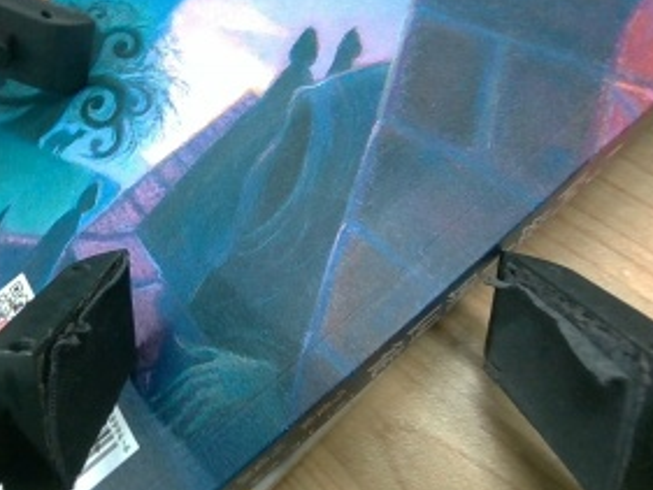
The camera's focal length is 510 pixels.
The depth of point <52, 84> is 5.8 inches.
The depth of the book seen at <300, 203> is 4.1 inches.
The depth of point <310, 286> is 3.7 inches.
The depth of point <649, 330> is 2.7 inches.
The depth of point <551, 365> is 3.1 inches.
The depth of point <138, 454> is 3.4 inches.
